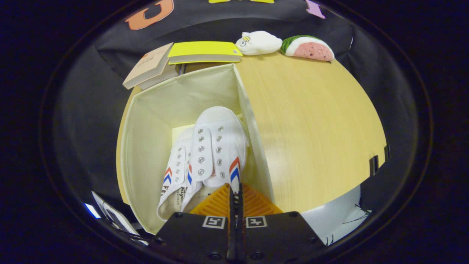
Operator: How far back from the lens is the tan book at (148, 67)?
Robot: I'd say 10.5 in.
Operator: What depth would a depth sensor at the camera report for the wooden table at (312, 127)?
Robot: Looks like 11.1 in.
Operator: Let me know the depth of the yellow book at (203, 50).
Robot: It's 12.6 in away.
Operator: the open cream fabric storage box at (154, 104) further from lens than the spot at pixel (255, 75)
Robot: No.
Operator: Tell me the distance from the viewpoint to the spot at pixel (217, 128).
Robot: It's roughly 6.6 in from the lens.
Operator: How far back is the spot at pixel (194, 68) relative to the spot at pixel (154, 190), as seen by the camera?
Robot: The spot at pixel (194, 68) is farther by 9.3 in.
